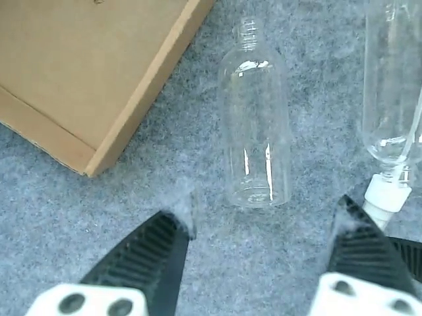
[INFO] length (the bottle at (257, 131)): 13.1cm
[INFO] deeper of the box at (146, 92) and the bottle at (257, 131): the bottle
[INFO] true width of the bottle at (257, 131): 4.6cm
